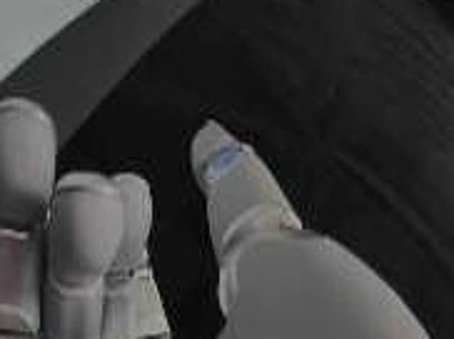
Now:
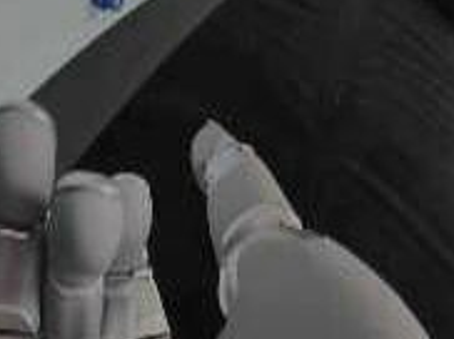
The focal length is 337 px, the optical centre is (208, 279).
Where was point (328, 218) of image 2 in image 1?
[325, 215]
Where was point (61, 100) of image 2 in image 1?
[44, 79]
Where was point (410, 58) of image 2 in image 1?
[405, 54]
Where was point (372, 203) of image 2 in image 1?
[366, 196]
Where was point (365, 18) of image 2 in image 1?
[361, 13]
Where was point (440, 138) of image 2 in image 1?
[434, 134]
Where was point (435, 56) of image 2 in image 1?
[430, 52]
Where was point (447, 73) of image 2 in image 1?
[443, 70]
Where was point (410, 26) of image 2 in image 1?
[406, 22]
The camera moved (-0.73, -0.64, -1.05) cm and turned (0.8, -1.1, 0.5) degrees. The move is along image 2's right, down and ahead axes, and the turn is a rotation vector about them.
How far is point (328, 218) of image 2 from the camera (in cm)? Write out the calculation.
Same point in image 1: (325, 215)
Lens distortion: too large to triangulate
Depth by eye ≈ 88.1 cm
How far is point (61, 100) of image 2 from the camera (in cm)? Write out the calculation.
Same point in image 1: (44, 79)
Lens distortion: too large to triangulate
Depth by eye ≈ 26.8 cm
